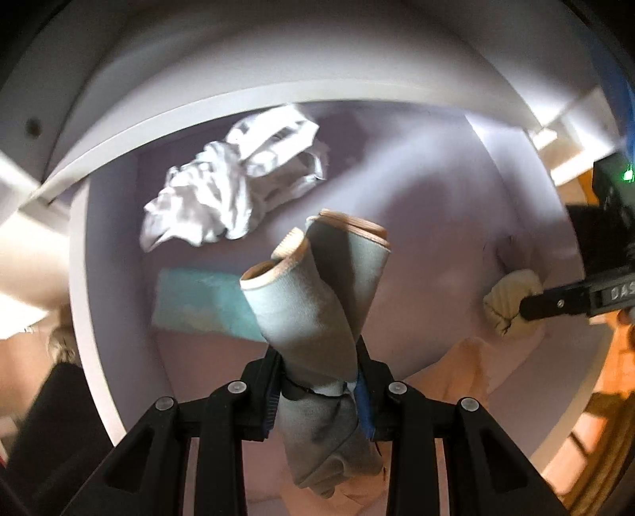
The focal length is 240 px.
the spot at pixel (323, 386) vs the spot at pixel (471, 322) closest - the spot at pixel (323, 386)
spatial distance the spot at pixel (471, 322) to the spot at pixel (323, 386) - 20 cm
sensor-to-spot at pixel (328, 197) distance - 21 cm
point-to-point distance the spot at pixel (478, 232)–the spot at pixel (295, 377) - 26 cm
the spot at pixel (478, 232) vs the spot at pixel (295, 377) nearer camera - the spot at pixel (295, 377)
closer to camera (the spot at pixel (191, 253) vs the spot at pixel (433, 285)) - the spot at pixel (191, 253)
